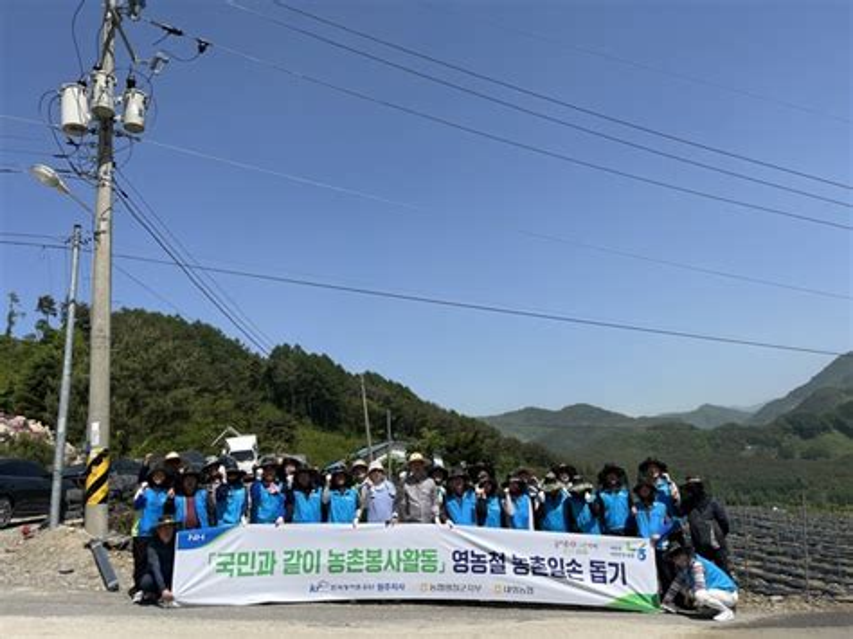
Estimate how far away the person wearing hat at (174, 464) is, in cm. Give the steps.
Endpoints: (174, 450), (174, 477)
True size ≈ 36.9 cm
Size in the image = 477 − 450 = 27 px
Focal length ≈ 780 px
Depth = focal length × true size / size in the image = 780 × 36.9 / 27 = 1066.0 cm
